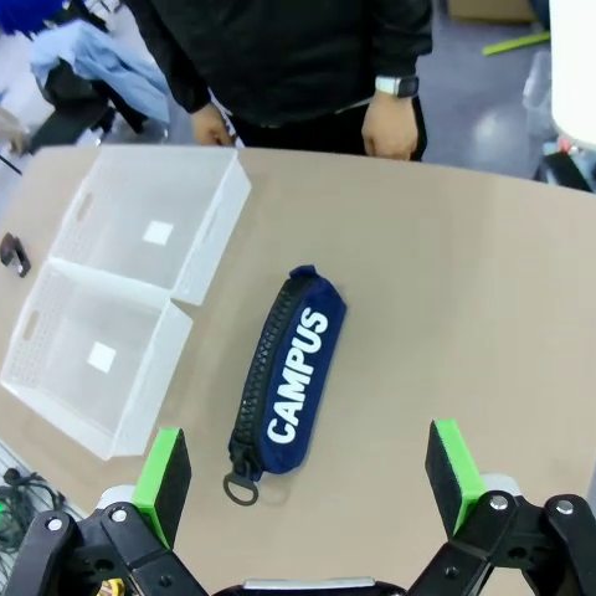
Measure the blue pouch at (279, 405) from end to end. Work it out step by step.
True span ≈ 25.1 cm
Endpoints: (252, 503), (316, 272)
Span in pixels = √((316 − 252)² + (503 − 272)²) = 240 px
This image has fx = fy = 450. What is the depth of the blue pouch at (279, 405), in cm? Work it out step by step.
Distance = focal length × true span ÷ span in pixels = 450 × 25.1 ÷ 240 = 47.1 cm
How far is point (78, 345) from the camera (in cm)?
65.1
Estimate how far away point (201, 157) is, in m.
0.607
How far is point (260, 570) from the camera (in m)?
0.447
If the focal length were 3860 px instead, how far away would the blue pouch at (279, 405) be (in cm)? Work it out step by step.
Distance = focal length × true span ÷ span in pixels = 3860 × 25.1 ÷ 240 = 403.7 cm
